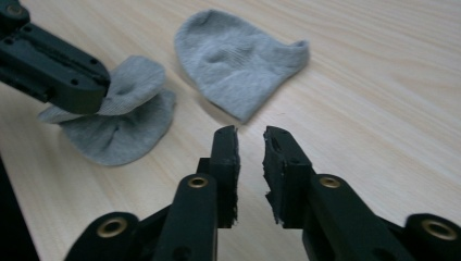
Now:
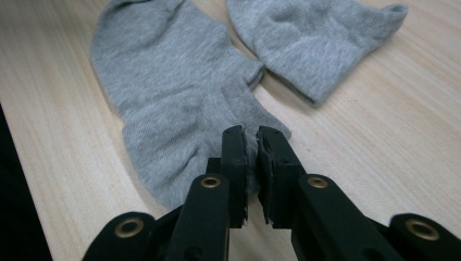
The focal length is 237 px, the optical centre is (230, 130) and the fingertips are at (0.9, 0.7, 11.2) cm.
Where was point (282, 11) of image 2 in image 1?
[214, 55]
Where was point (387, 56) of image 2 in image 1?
[307, 76]
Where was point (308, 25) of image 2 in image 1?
[237, 62]
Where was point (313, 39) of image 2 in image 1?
[241, 72]
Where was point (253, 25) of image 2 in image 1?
[197, 66]
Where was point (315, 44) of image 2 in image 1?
[241, 76]
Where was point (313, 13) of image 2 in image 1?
[239, 53]
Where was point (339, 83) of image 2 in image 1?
[263, 102]
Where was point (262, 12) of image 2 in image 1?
[202, 56]
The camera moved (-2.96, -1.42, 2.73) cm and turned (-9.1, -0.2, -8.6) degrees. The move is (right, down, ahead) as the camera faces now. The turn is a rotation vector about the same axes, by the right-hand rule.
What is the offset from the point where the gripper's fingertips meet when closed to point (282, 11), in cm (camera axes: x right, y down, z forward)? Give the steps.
Match in image 1: (214, 55)
Lens distortion: small
With the camera's turn undone = (214, 55) rotated by (9.1, 0.2, 8.6) degrees = (229, 10)
Parallax in x = 229 - 282 = -53 px
Pixels from centre = 229 - 230 = -1 px
Depth = (focal length · move right - pixels from centre · move ahead) / parallax = (237 · (-2.96) - (-1) · 2.73) / (-53) = (-701.52 - (-2.73)) / (-53) = -698.79 / (-53) = 13.2 cm
Right of the camera = (x - centre x) · depth / focal length = (282 - 230) · 13.2 / 237 = 2.9 cm
Down from the camera = (y - centre y) · depth / focal length = (11 - 130) · 13.2 / 237 = -6.6 cm
From the fingertips = (right, down, depth) - fingertips = (2.9, -6.6, 13.2) - (0.9, 0.7, 11.2) = (2.0, -7.3, 2.0) cm
Would the fingertips close on that exact spot? no
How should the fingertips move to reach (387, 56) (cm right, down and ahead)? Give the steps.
Match in image 1: (307, 76)
Lens distortion: small
With the camera's turn undone = (307, 76) rotated by (9.1, 0.2, 8.6) degrees = (322, 48)
Parallax in x = 322 - 387 = -65 px
Pixels from centre = 322 - 230 = 92 px
Depth = (focal length · move right - pixels from centre · move ahead) / parallax = (237 · (-2.96) - 92 · 2.73) / (-65) = (-701.52 - 251.16) / (-65) = -952.68 / (-65) = 14.7 cm
Right of the camera ≈ 9.9 cm
Down from the camera ≈ -4.7 cm
From the fingertips = (right, down, depth) - fingertips = (9.9, -4.7, 14.7) - (0.9, 0.7, 11.2) = (9.0, -5.4, 3.5) cm
Would the fingertips close on that exact spot? no
